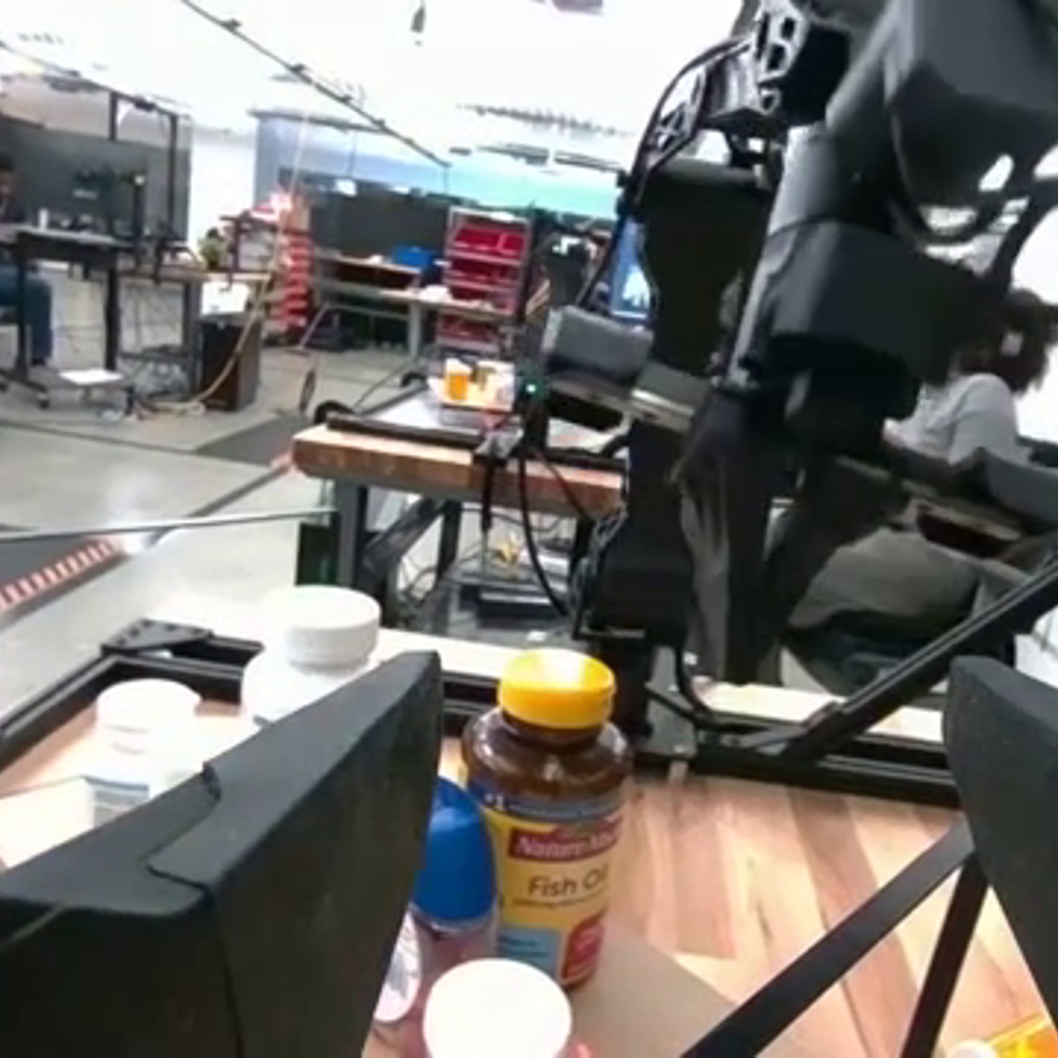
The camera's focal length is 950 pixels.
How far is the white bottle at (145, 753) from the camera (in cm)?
43.5
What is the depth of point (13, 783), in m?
0.56
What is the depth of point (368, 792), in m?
0.08
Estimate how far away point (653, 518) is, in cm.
64.8
